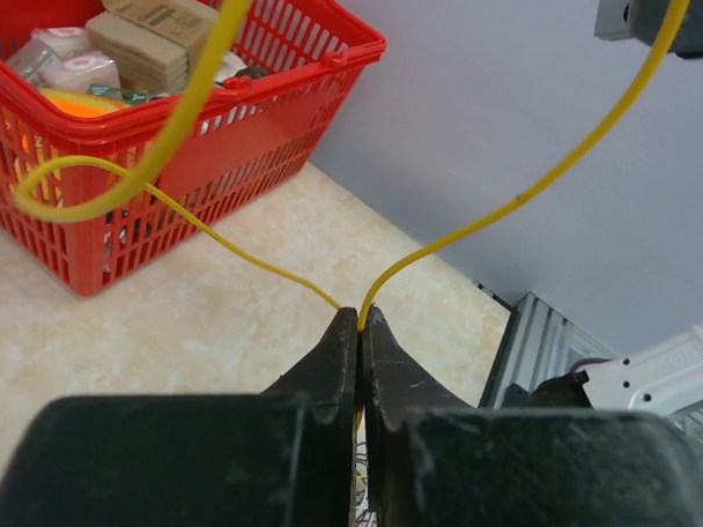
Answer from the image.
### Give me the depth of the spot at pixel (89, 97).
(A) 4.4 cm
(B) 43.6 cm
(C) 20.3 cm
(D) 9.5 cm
(B)

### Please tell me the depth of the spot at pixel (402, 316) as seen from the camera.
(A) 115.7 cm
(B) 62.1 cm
(B)

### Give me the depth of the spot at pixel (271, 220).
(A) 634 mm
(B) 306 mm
(A)

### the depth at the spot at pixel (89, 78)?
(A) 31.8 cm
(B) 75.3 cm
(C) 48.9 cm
(C)

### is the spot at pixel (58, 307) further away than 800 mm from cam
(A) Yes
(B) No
(B)

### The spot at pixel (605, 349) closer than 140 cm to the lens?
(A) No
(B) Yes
(B)

